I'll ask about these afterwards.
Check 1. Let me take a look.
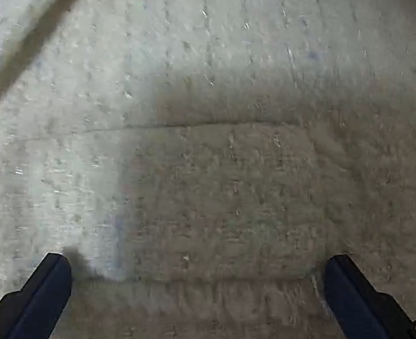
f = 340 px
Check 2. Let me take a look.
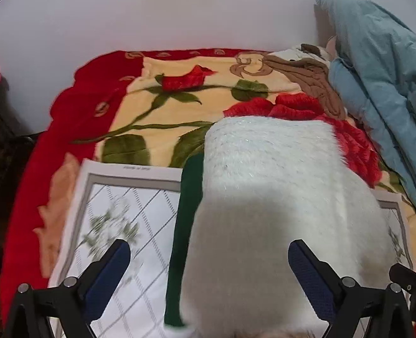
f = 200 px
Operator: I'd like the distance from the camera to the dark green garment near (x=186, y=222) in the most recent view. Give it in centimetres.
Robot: 26.0
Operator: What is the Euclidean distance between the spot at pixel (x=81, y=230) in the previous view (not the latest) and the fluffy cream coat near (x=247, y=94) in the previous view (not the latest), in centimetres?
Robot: 8.0
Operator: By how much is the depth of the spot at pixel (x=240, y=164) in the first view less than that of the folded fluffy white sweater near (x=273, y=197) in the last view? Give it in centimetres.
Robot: 8.8
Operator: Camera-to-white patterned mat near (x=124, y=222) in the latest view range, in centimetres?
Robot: 31.8
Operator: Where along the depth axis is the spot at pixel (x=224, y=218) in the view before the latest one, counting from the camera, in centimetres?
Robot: 11.4
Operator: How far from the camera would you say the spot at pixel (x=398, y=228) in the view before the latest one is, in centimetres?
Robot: 11.6
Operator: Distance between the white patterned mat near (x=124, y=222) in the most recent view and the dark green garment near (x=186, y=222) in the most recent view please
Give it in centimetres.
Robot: 13.9
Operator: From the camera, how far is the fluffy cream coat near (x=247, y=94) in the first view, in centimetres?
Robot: 12.6
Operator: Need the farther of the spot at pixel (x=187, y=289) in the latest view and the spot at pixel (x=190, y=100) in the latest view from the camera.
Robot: spot at pixel (x=190, y=100) in the latest view
